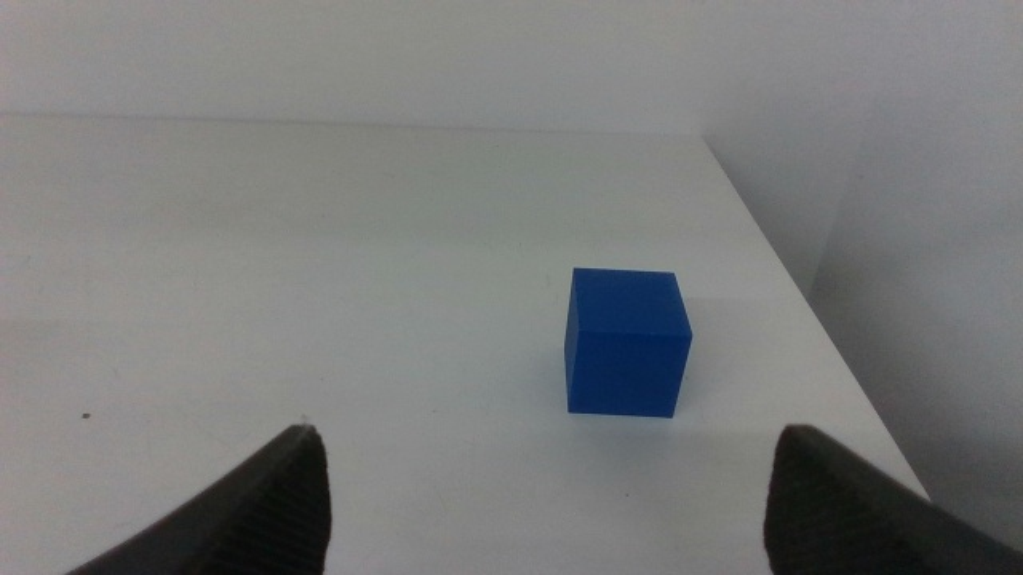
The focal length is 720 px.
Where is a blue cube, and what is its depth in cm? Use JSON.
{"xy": [630, 334], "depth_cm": 30.4}
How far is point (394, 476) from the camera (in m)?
0.297
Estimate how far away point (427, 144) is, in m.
0.581
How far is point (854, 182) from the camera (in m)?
0.643
